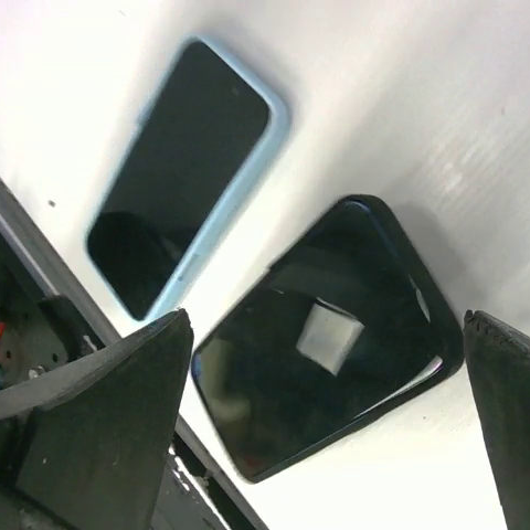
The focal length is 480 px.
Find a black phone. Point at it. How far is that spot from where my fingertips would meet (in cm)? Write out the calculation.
Where the fingertips would meet: at (325, 320), depth ≈ 15.0 cm
Black phone: at (296, 387), depth ≈ 21.9 cm
Ahead = object depth - fingertip depth = 21.9 - 15.0 = 6.9 cm
Right of the fingertips ≈ -1.4 cm
Down from the fingertips ≈ 3.8 cm
Distance = √(ahead² + right² + down²) = √(6.9² + (-1.4)² + 3.8²) = 8.0 cm
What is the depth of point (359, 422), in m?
0.208
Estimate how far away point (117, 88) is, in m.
0.276
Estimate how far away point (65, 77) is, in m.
0.298
